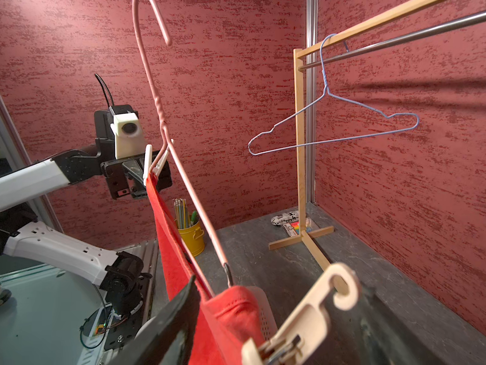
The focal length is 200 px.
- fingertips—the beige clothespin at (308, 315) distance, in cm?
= 1.8
